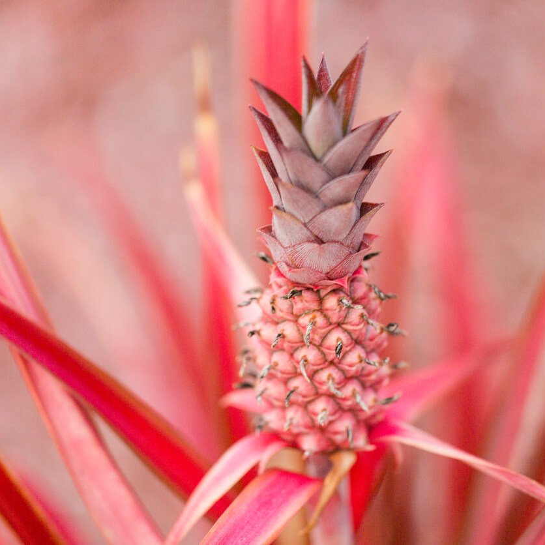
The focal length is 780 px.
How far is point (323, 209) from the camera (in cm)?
29.0
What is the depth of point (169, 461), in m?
0.365
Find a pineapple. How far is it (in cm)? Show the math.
Location: (320, 268)
Opposite edges: (320, 451), (323, 58)
Apparent size = √((323 − 320)² + (451 − 58)²) = 393 px
True size ≈ 15.5 cm
Depth = focal length × true size / apparent size = 780 × 15.5 / 393 = 30.8 cm
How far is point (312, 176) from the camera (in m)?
0.288
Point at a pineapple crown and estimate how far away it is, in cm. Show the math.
Location: (319, 176)
Opposite edges: (316, 283), (323, 58)
Apparent size = √((323 − 316)² + (283 − 58)²) = 225 px
True size ≈ 8.4 cm
Depth = focal length × true size / apparent size = 780 × 8.4 / 225 = 29.1 cm
